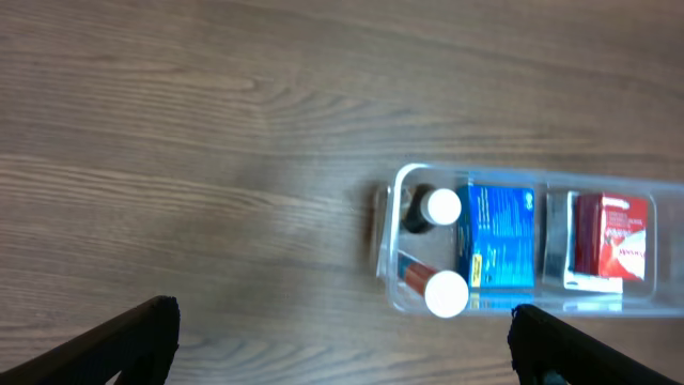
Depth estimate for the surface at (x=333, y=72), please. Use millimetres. 397mm.
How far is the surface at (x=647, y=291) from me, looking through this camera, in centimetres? 37.4cm.
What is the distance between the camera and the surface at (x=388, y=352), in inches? 15.3in.
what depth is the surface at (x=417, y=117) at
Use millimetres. 410mm.
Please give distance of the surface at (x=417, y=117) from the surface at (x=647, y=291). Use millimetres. 315mm.
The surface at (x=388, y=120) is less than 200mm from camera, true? Nope.
